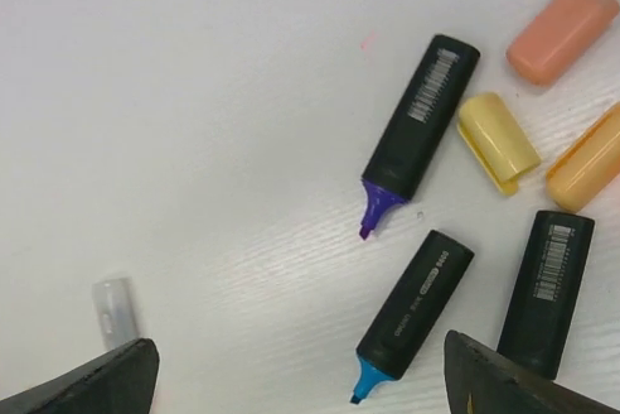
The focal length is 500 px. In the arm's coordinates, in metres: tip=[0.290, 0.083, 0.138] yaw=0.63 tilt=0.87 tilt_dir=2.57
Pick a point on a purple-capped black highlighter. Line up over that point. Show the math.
Purple-capped black highlighter: at (421, 118)
Going straight down, the gripper lands at: (390, 305)
Gap right in the image ≈ 0.016 m
Gap up in the image ≈ 0.088 m
Image right, in the arm's axes = (cos(yaw), sin(yaw)) = (cos(0.63), sin(0.63)) = (0.808, 0.589)
Image up, in the arm's axes = (-sin(yaw), cos(yaw)) = (-0.589, 0.808)
Move = gap right × image right + gap up × image up = 0.016 × (0.808, 0.589) + 0.088 × (-0.589, 0.808) = (-0.039, 0.081) m
Target = tip + move = (0.290, 0.083) + (-0.039, 0.081) = (0.251, 0.164) m
Distance to move = √((-0.039)² + 0.081²) = 0.090 m
Lined up to begin with (within 0.02 m)? 0.090 ≥ 0.02, so no
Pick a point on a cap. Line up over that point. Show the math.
Cap: at (488, 128)
Going straight down, the gripper lands at: (390, 305)
Gap right in the image ≈ 0.045 m
Gap up in the image ≈ 0.079 m
Image right, in the arm's axes = (cos(yaw), sin(yaw)) = (cos(0.63), sin(0.63)) = (0.808, 0.589)
Image up, in the arm's axes = (-sin(yaw), cos(yaw)) = (-0.589, 0.808)
Move = gap right × image right + gap up × image up = 0.045 × (0.808, 0.589) + 0.079 × (-0.589, 0.808) = (-0.010, 0.090) m
Target = tip + move = (0.290, 0.083) + (-0.010, 0.090) = (0.280, 0.173) m
Distance to move = √((-0.010)² + 0.090²) = 0.091 m
Lined up to begin with (within 0.02 m)? 0.091 ≥ 0.02, so no
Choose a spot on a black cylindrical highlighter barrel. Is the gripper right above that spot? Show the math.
Black cylindrical highlighter barrel: at (556, 254)
Going straight down, the gripper lands at: (390, 305)
Gap right in the image ≈ 0.073 m
Gap up in the image ≈ 0.025 m
Image right, in the arm's axes = (cos(yaw), sin(yaw)) = (cos(0.63), sin(0.63)) = (0.808, 0.589)
Image up, in the arm's axes = (-sin(yaw), cos(yaw)) = (-0.589, 0.808)
Move = gap right × image right + gap up × image up = 0.073 × (0.808, 0.589) + 0.025 × (-0.589, 0.808) = (0.044, 0.063) m
Target = tip + move = (0.290, 0.083) + (0.044, 0.063) = (0.334, 0.146) m
Distance to move = √(0.044² + 0.063²) = 0.077 m
Lined up (within 0.02 m)? 0.077 ≥ 0.02, so no
